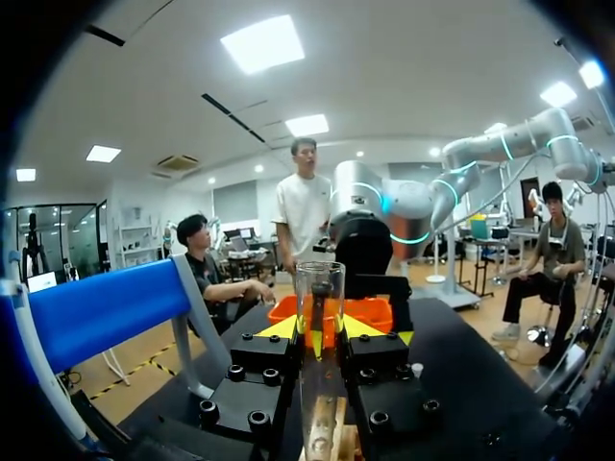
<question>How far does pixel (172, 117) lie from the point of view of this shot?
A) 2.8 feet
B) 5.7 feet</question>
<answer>B</answer>
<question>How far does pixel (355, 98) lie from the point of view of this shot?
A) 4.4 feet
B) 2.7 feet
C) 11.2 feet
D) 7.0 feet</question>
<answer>D</answer>
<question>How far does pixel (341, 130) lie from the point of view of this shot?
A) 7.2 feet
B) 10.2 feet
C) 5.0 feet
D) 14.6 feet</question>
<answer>B</answer>
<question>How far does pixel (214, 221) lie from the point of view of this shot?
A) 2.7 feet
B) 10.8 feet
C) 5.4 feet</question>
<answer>B</answer>
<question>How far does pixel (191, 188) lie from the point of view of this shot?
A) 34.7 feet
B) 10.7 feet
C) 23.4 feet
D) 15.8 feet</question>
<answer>D</answer>
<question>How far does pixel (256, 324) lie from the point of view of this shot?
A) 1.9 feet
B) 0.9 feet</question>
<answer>A</answer>
